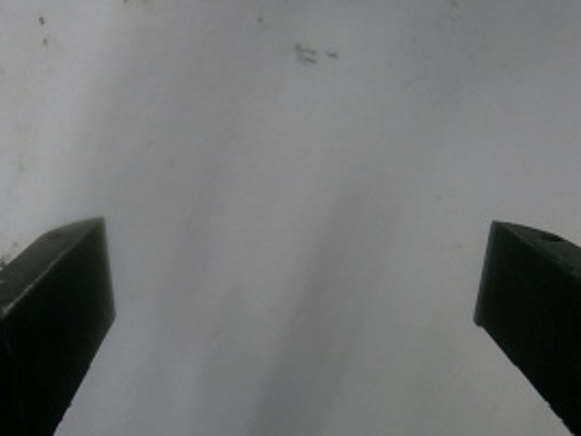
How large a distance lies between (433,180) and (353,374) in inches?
3.13

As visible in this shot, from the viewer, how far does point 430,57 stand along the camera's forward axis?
17.5 cm

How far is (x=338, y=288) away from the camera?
180mm

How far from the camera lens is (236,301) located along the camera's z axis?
0.181 metres

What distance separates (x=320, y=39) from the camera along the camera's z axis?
0.175 meters

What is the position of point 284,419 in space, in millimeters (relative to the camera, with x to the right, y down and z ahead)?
(-3, 80, 183)

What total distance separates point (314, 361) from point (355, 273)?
0.125ft

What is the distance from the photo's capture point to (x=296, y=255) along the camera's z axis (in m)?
0.180

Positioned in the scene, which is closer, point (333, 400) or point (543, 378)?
point (543, 378)

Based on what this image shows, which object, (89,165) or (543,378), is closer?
(543,378)

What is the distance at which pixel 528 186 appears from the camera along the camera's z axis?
0.178 metres

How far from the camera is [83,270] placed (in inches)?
3.54

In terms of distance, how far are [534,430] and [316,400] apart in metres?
0.083

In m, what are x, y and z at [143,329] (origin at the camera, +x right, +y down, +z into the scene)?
(-0.059, 0.044, 0.182)

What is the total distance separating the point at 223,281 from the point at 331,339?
0.155 ft

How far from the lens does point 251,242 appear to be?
17.9 cm

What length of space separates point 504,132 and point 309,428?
13.3 cm

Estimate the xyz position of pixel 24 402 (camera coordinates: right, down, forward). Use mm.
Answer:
(-41, 28, 68)

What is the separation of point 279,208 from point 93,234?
91mm

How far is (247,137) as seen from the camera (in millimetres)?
177
